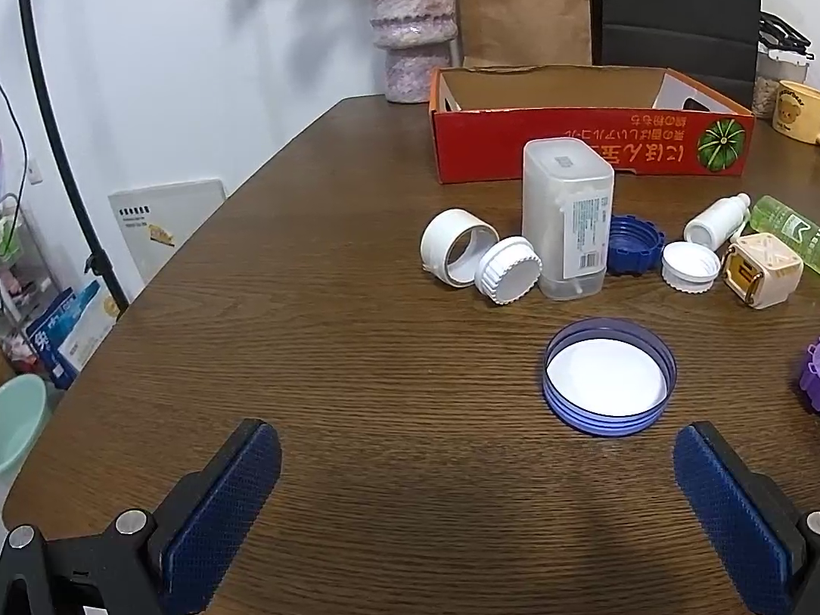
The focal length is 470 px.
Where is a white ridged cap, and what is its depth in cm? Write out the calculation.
Pixel: (508, 280)
Endpoints: (482, 294), (533, 248)
Size in pixels = √((533 - 482)² + (294 - 248)²) = 69 px
Physical size ≈ 3.8 cm
Depth = focal length · physical size / size in pixels = 470 · 3.8 / 69 = 25.9 cm
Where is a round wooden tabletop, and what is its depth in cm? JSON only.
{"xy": [357, 381], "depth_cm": 23.6}
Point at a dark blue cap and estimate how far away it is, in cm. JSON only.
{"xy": [635, 243], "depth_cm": 30.4}
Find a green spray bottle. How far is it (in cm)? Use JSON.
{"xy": [811, 245], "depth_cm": 28.1}
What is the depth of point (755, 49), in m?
0.542
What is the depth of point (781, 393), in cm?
20.7
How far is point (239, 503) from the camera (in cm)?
8.0
